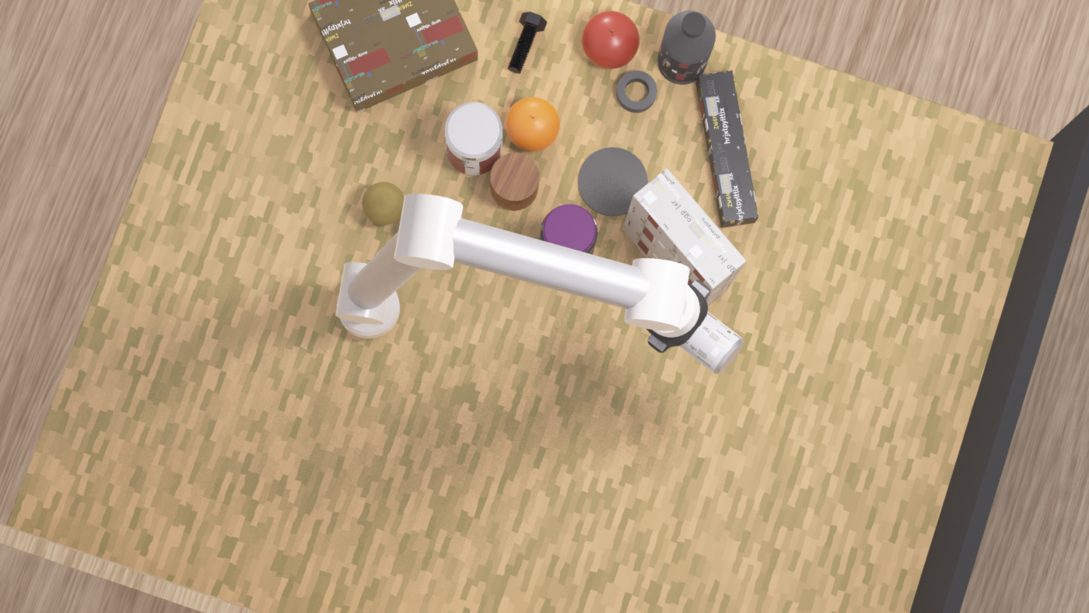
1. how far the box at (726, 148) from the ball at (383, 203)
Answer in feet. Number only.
1.5
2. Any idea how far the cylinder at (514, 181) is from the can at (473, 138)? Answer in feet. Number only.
0.3
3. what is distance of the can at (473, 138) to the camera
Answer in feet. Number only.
9.3
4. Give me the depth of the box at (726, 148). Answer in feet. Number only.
9.5
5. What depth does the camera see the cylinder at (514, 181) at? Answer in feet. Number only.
9.4
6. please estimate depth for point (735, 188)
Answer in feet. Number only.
9.5
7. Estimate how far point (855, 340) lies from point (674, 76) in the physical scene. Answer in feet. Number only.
1.4
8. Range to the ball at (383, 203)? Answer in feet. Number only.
9.4
